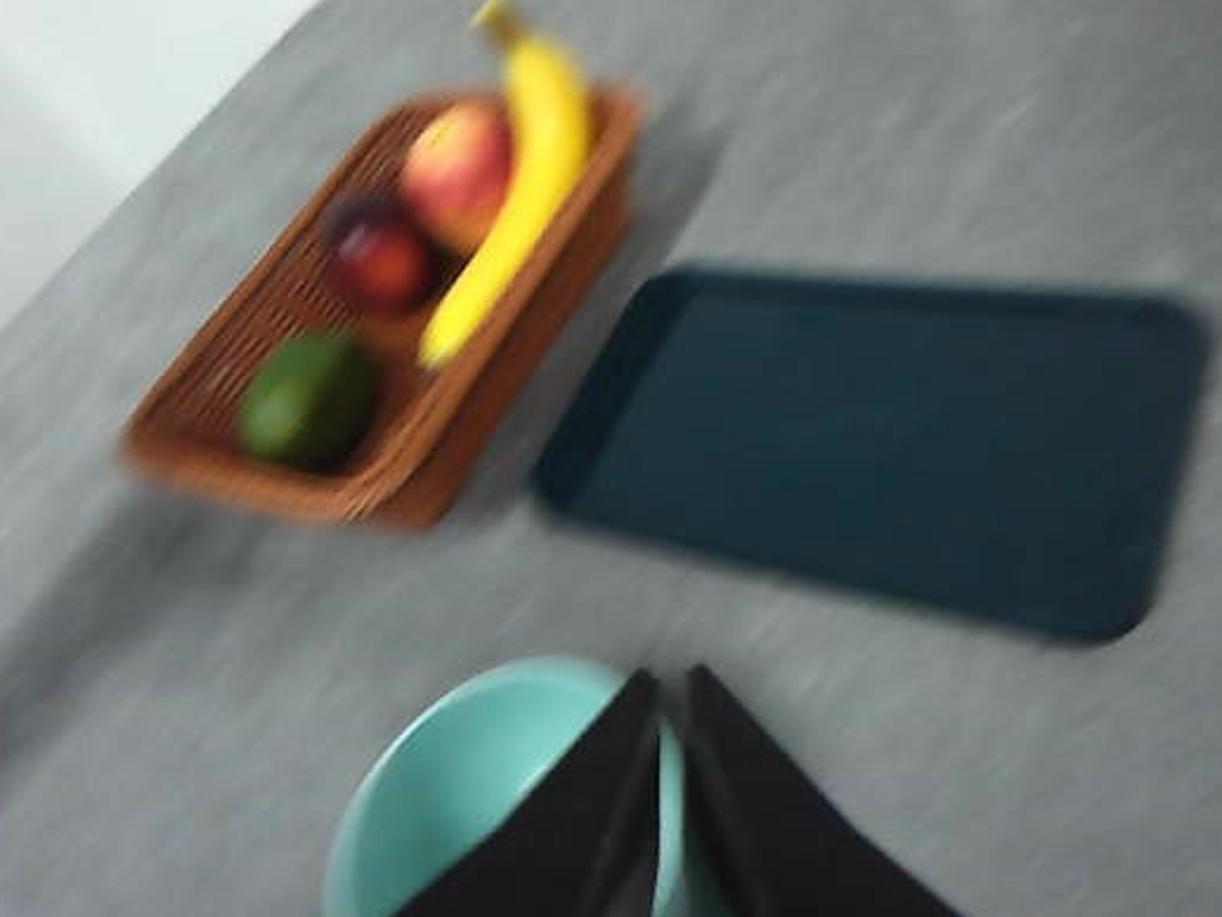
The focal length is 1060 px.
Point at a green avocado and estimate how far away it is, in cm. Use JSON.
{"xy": [308, 402], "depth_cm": 51.9}
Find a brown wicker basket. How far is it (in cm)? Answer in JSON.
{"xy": [403, 476], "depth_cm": 45.3}
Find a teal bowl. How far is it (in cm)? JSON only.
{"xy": [455, 771], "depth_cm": 38.4}
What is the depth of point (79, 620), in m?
0.558
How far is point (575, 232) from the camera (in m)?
0.529
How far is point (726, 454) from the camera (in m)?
0.468
